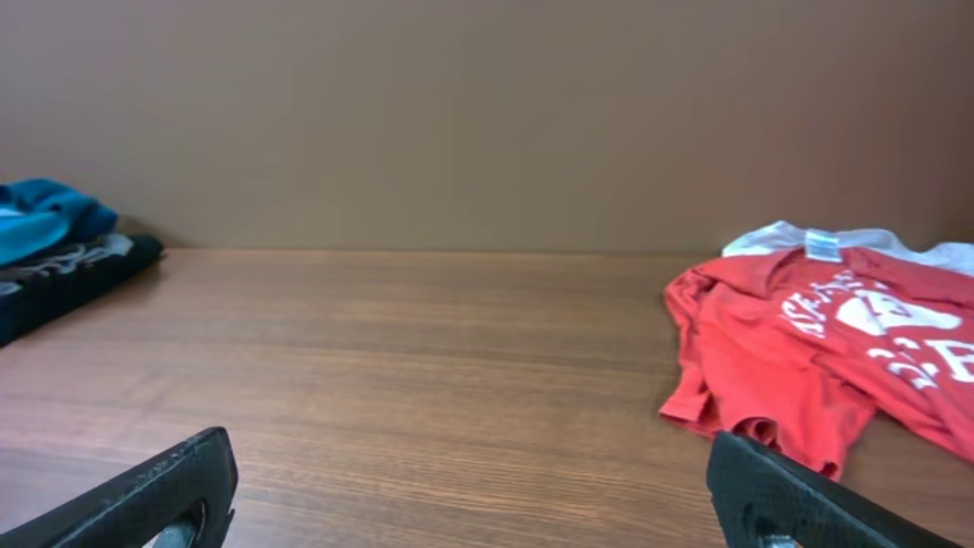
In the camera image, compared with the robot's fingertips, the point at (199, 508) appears lower.
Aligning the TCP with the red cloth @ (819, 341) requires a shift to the right.
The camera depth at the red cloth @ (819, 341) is 15.5 inches.
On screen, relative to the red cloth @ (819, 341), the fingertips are lower.
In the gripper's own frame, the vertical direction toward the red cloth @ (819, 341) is down.
